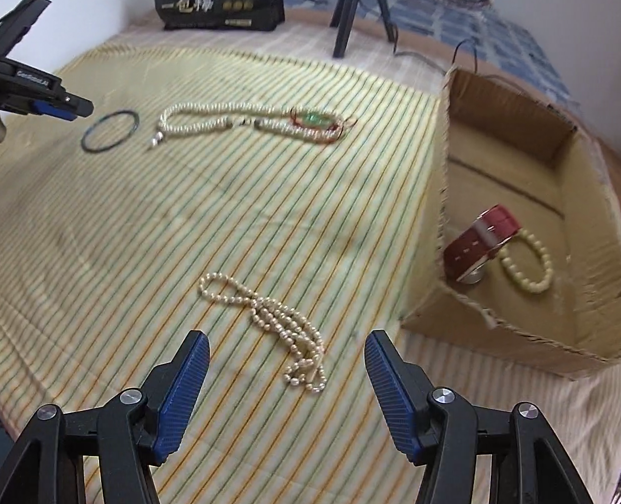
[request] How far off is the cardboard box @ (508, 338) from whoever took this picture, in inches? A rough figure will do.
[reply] Around 5 in.
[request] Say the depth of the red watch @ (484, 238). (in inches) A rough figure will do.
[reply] Around 6 in.
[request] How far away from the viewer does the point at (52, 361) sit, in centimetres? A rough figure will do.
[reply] Around 15 cm.
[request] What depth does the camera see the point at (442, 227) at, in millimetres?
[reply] Around 145 mm.
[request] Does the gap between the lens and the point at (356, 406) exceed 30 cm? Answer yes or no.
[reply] No.
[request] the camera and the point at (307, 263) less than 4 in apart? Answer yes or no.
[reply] No.
